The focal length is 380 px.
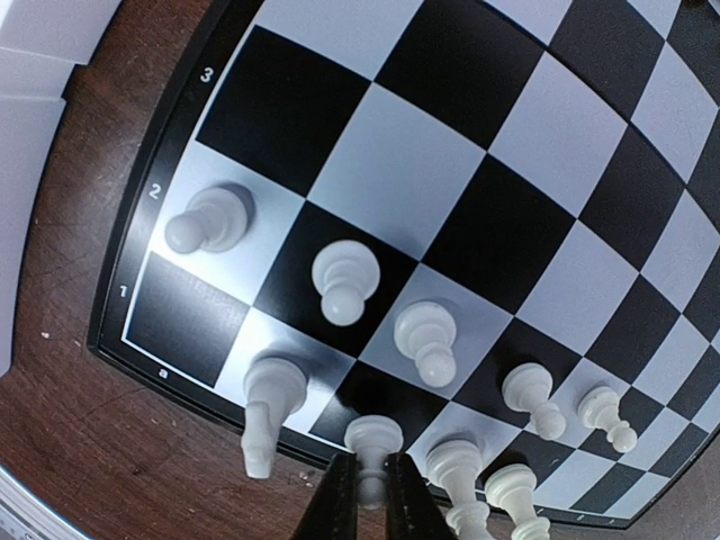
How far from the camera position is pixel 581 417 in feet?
0.36

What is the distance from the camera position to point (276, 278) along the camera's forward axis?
0.09 metres

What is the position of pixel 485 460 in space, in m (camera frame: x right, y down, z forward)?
(0.041, 0.067, 0.116)

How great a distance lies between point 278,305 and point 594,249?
87mm

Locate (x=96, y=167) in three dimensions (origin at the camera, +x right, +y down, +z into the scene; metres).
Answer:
(-0.085, -0.032, 0.098)

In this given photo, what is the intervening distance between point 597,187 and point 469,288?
1.79 inches

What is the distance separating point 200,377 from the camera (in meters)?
0.10

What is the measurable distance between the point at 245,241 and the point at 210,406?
55mm

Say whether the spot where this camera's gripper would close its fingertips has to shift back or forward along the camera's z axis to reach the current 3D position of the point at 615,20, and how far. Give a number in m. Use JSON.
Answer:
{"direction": "back", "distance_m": 0.019}

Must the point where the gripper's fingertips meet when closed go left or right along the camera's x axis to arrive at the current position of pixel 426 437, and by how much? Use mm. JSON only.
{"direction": "right", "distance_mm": 18}

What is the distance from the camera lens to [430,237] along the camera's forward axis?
0.09 m

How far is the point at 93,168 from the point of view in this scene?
0.10m

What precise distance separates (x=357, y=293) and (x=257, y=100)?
0.05 m

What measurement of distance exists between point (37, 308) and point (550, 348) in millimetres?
185

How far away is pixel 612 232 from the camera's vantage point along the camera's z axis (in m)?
0.09

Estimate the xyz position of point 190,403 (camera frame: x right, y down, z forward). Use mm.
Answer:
(-54, 42, 105)

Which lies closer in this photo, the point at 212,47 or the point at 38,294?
the point at 212,47

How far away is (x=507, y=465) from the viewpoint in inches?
4.65

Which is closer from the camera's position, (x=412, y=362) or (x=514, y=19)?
(x=514, y=19)

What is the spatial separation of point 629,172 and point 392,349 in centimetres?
8.3

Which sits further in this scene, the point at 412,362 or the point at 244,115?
the point at 412,362

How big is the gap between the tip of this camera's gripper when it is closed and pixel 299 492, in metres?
0.07

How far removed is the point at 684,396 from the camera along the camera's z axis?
0.12m

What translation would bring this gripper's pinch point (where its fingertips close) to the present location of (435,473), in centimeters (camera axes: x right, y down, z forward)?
(2.1, 1.0, 1.5)

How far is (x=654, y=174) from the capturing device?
0.286ft
